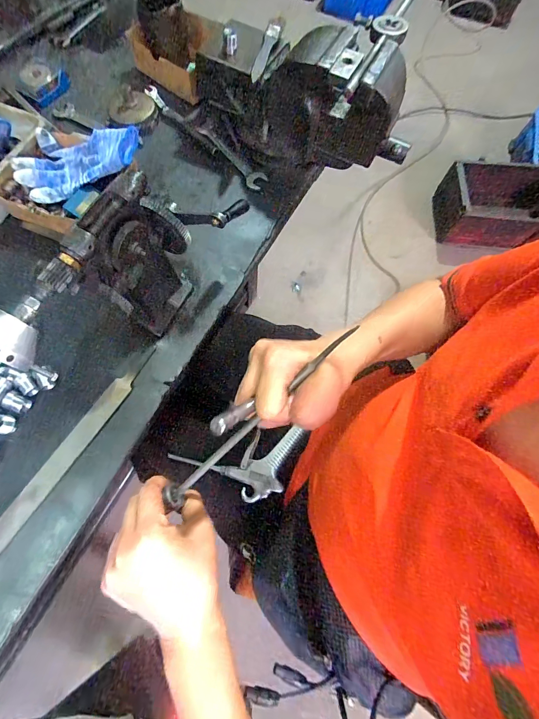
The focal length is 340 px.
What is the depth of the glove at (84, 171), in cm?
48.4
